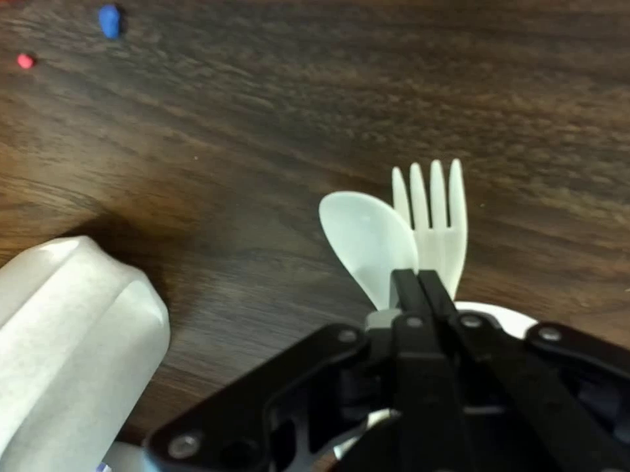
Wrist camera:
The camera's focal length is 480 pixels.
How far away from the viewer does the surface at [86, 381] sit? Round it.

Approximately 17 cm

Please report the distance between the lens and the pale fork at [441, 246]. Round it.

Approximately 17 cm

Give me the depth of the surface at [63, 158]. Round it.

Approximately 19 cm

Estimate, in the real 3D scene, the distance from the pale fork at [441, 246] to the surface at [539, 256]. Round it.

Approximately 4 cm

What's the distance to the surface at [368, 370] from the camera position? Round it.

Approximately 12 cm

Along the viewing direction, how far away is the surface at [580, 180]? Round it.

Approximately 15 cm

